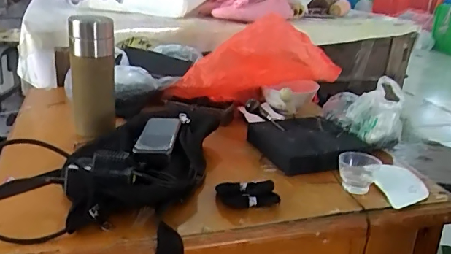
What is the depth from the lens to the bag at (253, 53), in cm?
83.1
